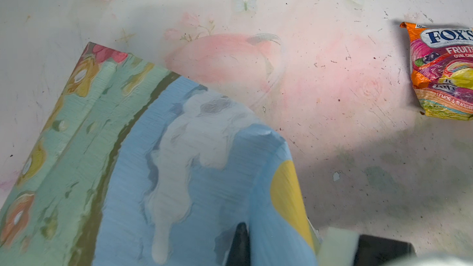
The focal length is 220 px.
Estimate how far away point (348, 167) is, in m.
0.317
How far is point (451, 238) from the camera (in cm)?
30.6
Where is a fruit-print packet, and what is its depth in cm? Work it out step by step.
Location: (455, 88)
Edge pixels: (442, 27), (461, 119)
Span in pixels = sqrt((461 - 442)^2 + (119 - 27)^2) = 94 px
Physical span: about 13.6 cm
Distance from the camera = focal length * physical span / span in pixels = 220 * 13.6 / 94 = 31.8 cm
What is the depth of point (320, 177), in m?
0.311
